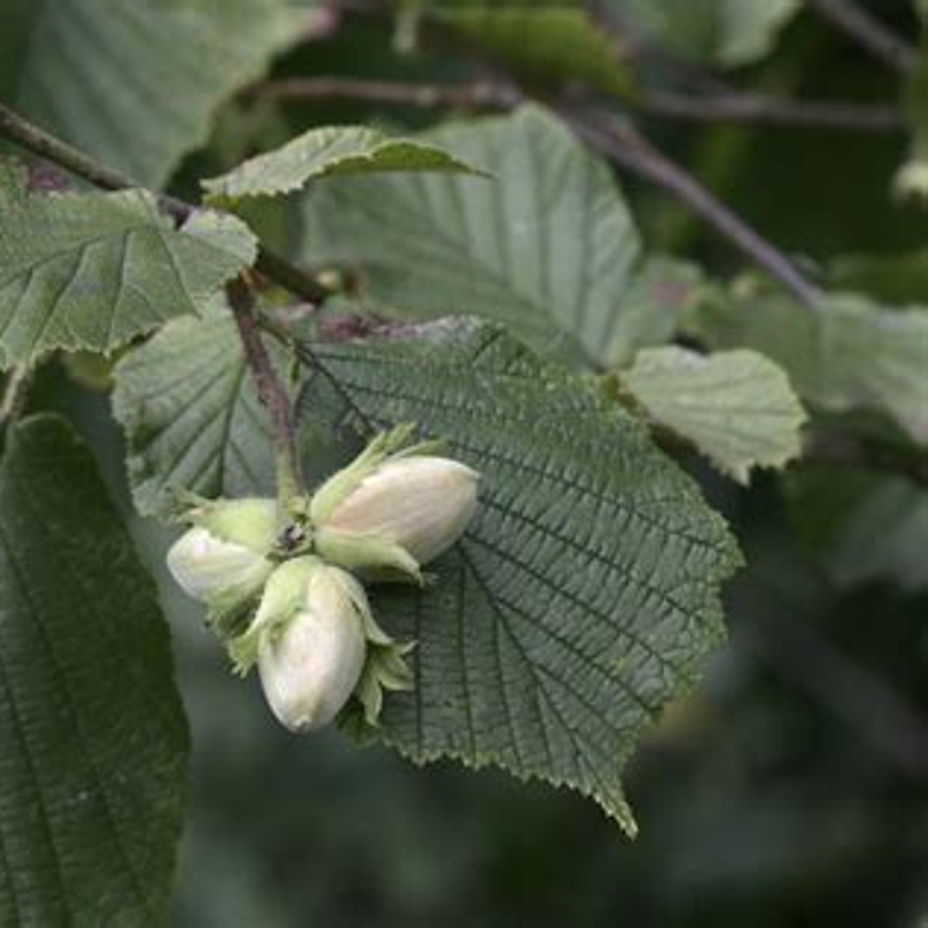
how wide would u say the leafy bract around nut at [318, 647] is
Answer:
The span of the leafy bract around nut at [318, 647] from edge to edge is 0.023 m.
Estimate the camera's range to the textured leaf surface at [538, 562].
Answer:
The distance from the camera to the textured leaf surface at [538, 562] is 0.457 m.
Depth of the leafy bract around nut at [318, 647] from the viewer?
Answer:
In this image, the depth of the leafy bract around nut at [318, 647] is roughly 0.423 m.
